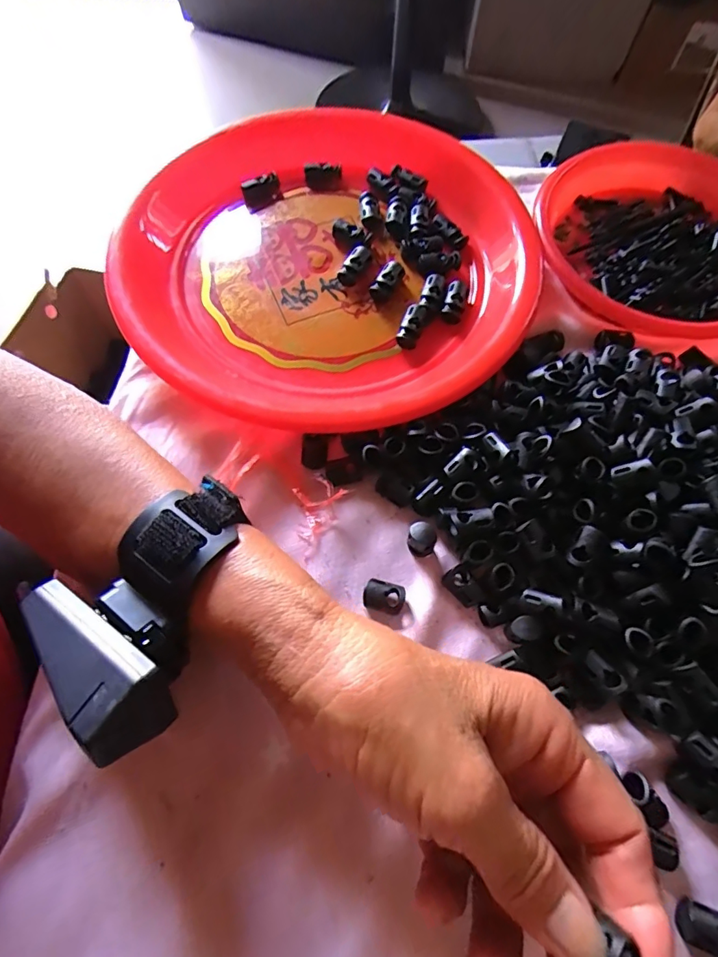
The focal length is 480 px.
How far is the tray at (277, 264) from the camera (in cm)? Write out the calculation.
Edges: (106, 270), (542, 270)
True span ~ 27.8 cm
Span in pixels = 542 - 106 = 436 px
Depth = focal length * true span / span in pixels = 480 * 27.8 / 436 = 30.6 cm
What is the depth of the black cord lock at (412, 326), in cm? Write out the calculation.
Edges: (423, 304), (401, 348)
True span ~ 3.0 cm
Span in pixels = sqrt((423 - 401)**2 + (348 - 304)**2) = 49 px
Depth = focal length * true span / span in pixels = 480 * 3.0 / 49 = 29.4 cm
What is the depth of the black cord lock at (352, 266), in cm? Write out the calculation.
Edges: (368, 247), (341, 285)
True span ~ 3.0 cm
Span in pixels = sqrt((368 - 341)**2 + (285 - 247)**2) = 47 px
Depth = focal length * true span / span in pixels = 480 * 3.0 / 47 = 30.6 cm
